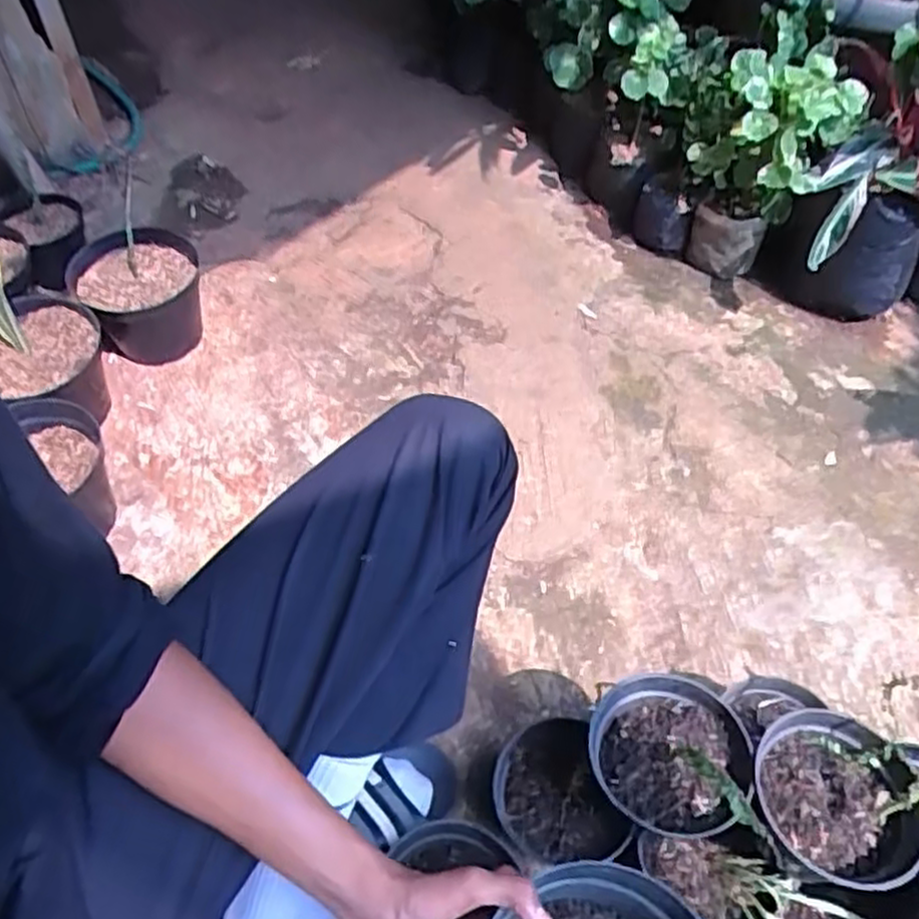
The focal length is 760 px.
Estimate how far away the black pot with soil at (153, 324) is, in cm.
111.0
